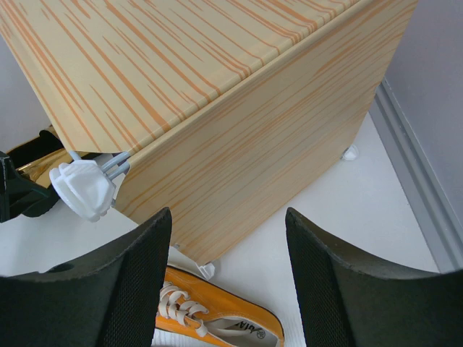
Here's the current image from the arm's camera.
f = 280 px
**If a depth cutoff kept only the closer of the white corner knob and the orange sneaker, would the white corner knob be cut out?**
no

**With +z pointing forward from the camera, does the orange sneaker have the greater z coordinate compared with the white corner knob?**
yes

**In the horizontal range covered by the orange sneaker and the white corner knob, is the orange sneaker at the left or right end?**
right

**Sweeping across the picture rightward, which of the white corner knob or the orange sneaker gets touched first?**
the white corner knob

